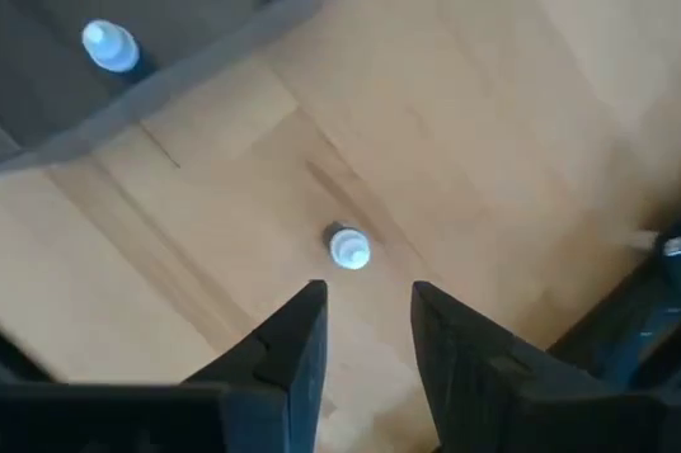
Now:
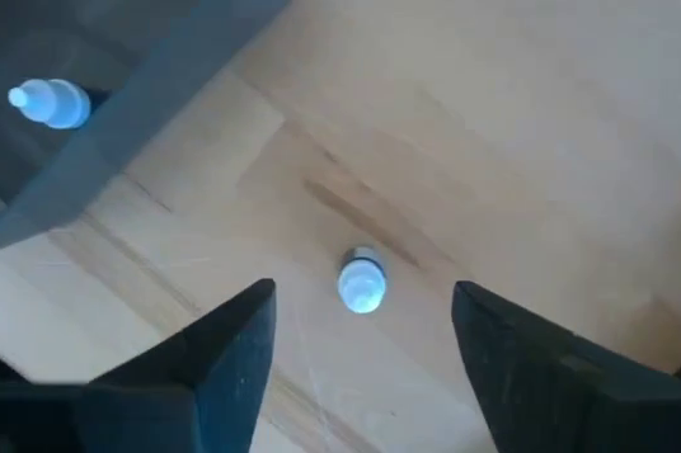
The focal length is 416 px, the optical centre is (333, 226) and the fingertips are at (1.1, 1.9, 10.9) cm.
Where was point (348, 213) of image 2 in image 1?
[337, 195]
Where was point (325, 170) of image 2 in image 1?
[324, 155]
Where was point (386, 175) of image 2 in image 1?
[372, 167]
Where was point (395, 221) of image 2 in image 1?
[373, 206]
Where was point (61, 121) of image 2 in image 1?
[112, 63]
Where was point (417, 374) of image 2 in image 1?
[370, 337]
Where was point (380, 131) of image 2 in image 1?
[373, 130]
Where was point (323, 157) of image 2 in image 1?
[324, 144]
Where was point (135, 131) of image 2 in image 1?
[172, 87]
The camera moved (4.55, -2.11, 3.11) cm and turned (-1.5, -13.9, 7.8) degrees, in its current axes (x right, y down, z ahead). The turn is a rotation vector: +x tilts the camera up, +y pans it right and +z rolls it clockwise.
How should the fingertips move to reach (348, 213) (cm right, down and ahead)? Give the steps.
Match in image 1: (337, 195)
Lens distortion: small
Corrected for the turn = (337, 195) rotated by (1.5, 13.9, -7.8) degrees = (435, 176)
Parallax in x = 435 - 348 = 87 px
Pixels from centre = 435 - 333 = 102 px
Depth = (focal length × move right - pixels from centre × move ahead) / parallax = (416 × 4.55 - 102 × 3.11) / 87 = (1892.8 - 317.22) / 87 = 1575.58 / 87 = 18.1 cm
Right of the camera = (x - centre x) × depth / focal length = (348 - 333) × 18.1 / 416 = 0.7 cm
Down from the camera = (y - centre y) × depth / focal length = (213 - 226) × 18.1 / 416 = -0.6 cm
From the fingertips = (right, down, depth) - fingertips = (0.7, -0.6, 18.1) - (1.1, 1.9, 10.9) = (-0.4, -2.5, 7.2) cm
Between the fingers? no
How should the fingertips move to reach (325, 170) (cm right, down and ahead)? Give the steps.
Match in image 1: (324, 155)
Lens distortion: small
Corrected for the turn = (324, 155) rotated by (1.5, 13.9, -7.8) degrees = (416, 137)
Parallax in x = 416 - 325 = 91 px
Pixels from centre = 416 - 333 = 83 px
Depth = (focal length × move right - pixels from centre × move ahead) / parallax = (416 × 4.55 - 83 × 3.11) / 91 = (1892.8 - 258.13) / 91 = 1634.67 / 91 = 18.0 cm
Right of the camera = (x - centre x) × depth / focal length = (325 - 333) × 18.0 / 416 = -0.3 cm
Down from the camera = (y - centre y) × depth / focal length = (170 - 226) × 18.0 / 416 = -2.4 cm
From the fingertips = (right, down, depth) - fingertips = (-0.3, -2.4, 18.0) - (1.1, 1.9, 10.9) = (-1.4, -4.3, 7.1) cm
Between the fingers? no
